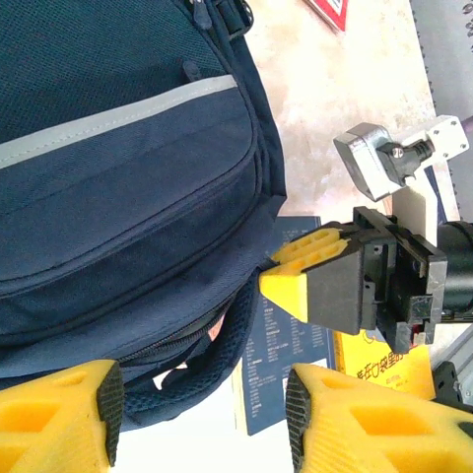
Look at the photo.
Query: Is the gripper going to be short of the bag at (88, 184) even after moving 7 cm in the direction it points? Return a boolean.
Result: True
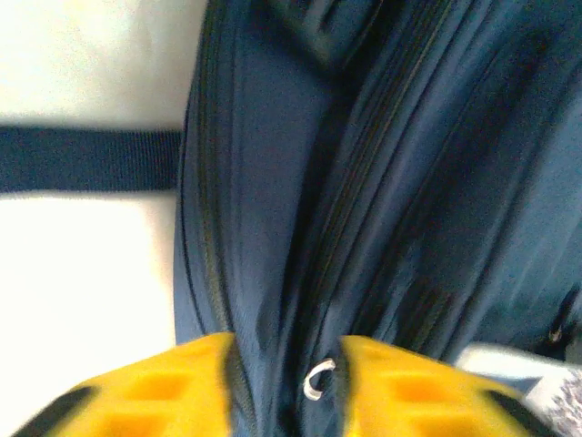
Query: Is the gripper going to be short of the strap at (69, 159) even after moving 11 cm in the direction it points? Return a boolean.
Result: False
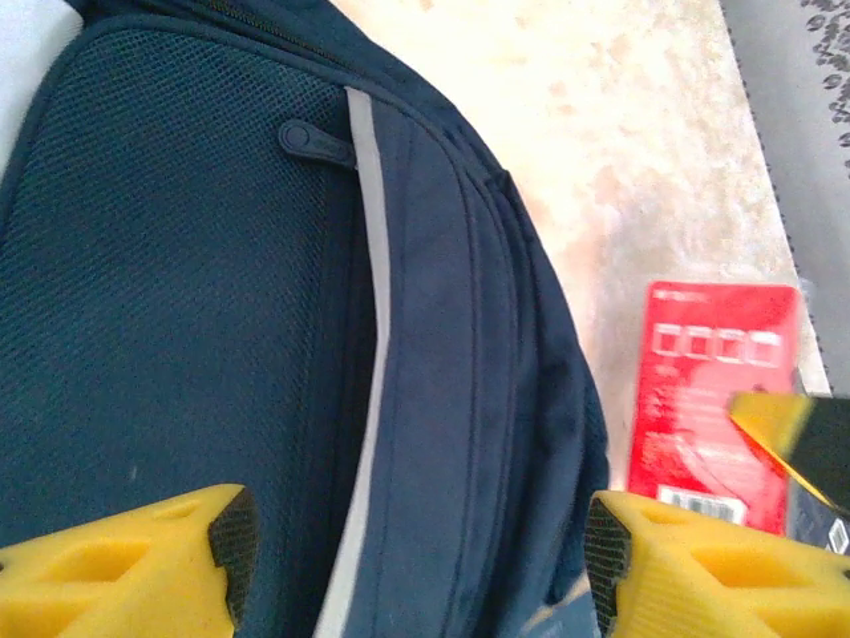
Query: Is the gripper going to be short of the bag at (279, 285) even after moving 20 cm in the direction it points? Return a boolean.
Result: False
